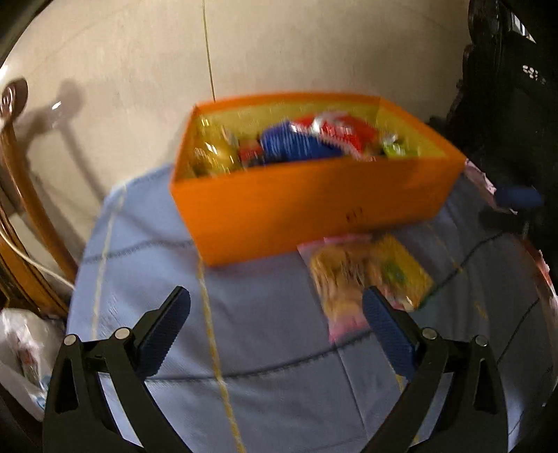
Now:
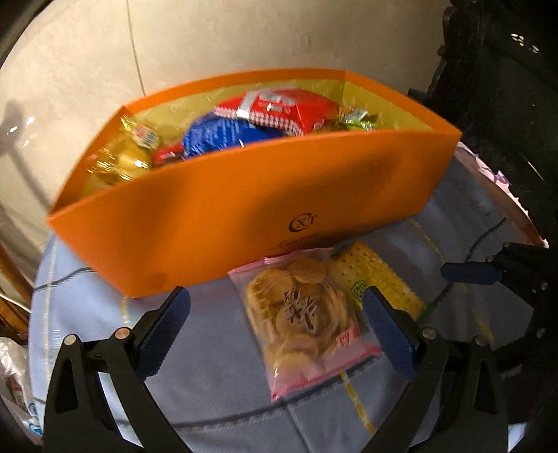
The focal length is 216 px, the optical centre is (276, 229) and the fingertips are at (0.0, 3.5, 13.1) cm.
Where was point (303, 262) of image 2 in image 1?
[352, 244]
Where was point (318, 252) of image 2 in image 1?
[362, 237]
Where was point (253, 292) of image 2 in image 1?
[318, 260]
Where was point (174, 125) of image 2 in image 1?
[240, 128]
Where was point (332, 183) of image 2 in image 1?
[376, 190]
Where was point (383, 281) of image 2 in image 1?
[405, 263]
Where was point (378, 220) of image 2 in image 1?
[402, 219]
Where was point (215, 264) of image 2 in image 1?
[287, 239]
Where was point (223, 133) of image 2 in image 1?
[297, 146]
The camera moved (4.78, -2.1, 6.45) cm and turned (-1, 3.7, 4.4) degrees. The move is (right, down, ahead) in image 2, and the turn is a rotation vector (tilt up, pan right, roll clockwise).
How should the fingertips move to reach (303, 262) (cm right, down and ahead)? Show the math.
Same point in image 1: (352, 244)
Lens distortion: too large to triangulate
Depth ≈ 16.9 cm
Right of the camera = (x - centre x) * depth / focal length = (303 - 276) * 16.9 / 216 = 2.1 cm
Down from the camera = (y - centre y) * depth / focal length = (262 - 229) * 16.9 / 216 = 2.6 cm
Offset = (right, down, depth) - fingertips = (2.1, 2.6, 16.9) - (0.0, 3.5, 13.1) = (2.1, -0.9, 3.8) cm
If I closed now, would that point be between the fingertips? no
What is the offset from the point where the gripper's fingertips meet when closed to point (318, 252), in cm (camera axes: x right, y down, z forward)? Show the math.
Same point in image 1: (362, 237)
Lens distortion: too large to triangulate
Depth ≈ 17.8 cm
Right of the camera = (x - centre x) * depth / focal length = (318 - 276) * 17.8 / 216 = 3.5 cm
Down from the camera = (y - centre y) * depth / focal length = (252 - 229) * 17.8 / 216 = 1.9 cm
Offset = (right, down, depth) - fingertips = (3.5, 1.9, 17.8) - (0.0, 3.5, 13.1) = (3.5, -1.6, 4.7) cm
If I closed now, would that point be between the fingertips? no
